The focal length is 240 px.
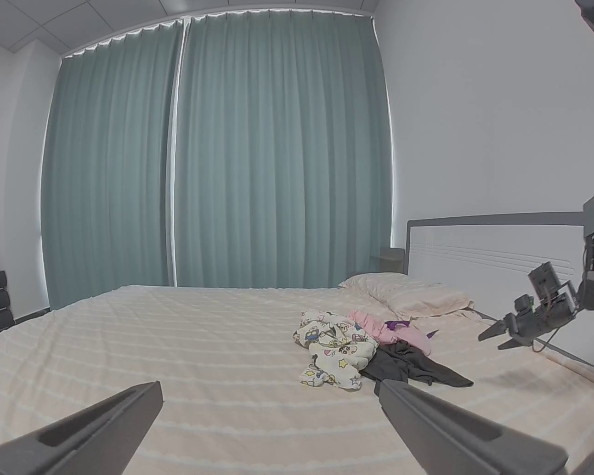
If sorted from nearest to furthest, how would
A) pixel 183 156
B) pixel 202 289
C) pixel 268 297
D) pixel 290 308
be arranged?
pixel 290 308 → pixel 268 297 → pixel 202 289 → pixel 183 156

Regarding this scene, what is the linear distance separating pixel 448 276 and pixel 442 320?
0.338m

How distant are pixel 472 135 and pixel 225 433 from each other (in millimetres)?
1495

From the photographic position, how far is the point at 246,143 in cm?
182.9

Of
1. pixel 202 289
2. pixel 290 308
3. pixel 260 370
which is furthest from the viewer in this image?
pixel 202 289

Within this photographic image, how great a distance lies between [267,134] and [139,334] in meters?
1.672

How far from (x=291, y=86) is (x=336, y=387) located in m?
2.123

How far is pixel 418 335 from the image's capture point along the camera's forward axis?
66.4 centimetres

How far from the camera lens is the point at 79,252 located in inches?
66.82

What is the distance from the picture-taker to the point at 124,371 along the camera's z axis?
452mm

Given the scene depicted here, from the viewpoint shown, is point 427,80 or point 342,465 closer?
point 342,465

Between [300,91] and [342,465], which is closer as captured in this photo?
[342,465]

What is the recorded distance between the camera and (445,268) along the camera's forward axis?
46.61 inches

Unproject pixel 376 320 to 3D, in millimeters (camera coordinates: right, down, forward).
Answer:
(259, 259, 720)

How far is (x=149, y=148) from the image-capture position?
1754 millimetres

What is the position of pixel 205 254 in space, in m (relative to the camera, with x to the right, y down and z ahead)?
(-0.730, 0.128, 1.816)

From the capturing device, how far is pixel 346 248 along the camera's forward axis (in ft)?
6.393

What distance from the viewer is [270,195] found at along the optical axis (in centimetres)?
185.4

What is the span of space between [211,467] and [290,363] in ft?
1.194

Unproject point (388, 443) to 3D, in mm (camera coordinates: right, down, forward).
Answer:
(171, 345, 307)

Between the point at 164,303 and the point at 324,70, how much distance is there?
217.5 centimetres

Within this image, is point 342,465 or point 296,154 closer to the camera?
point 342,465

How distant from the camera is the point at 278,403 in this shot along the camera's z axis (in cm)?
42.0
